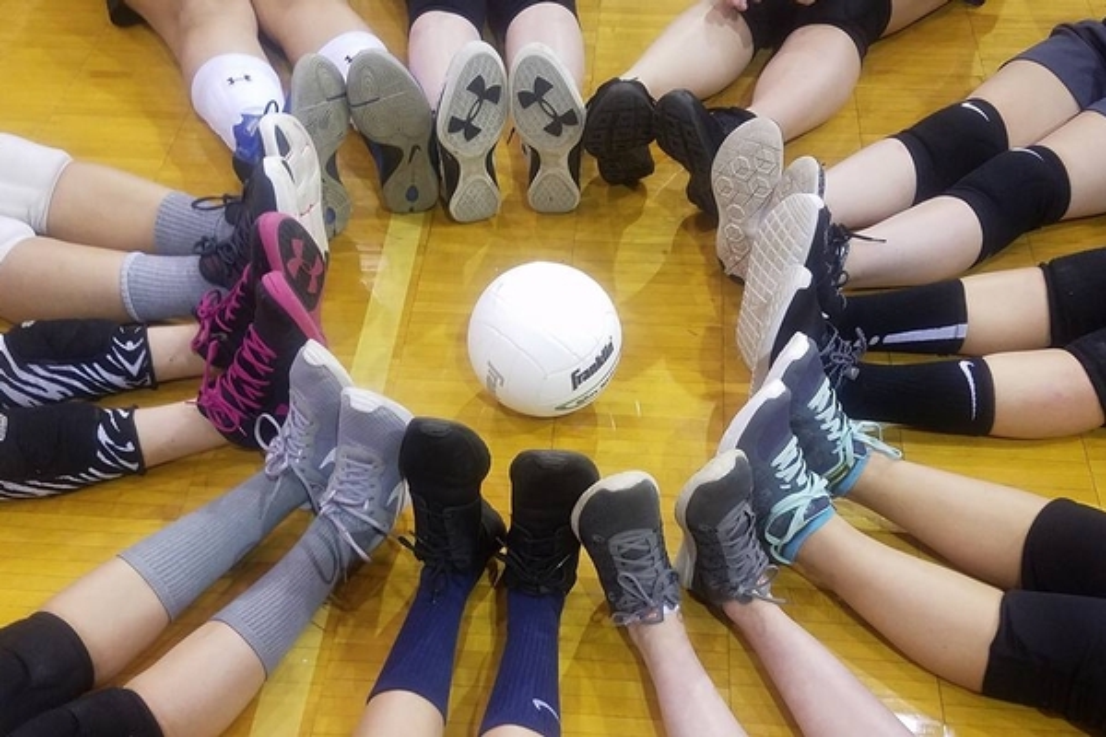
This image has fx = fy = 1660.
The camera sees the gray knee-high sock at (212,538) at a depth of 2.04 m.
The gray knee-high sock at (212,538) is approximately 0.08 m in width.
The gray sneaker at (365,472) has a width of 0.08 m.
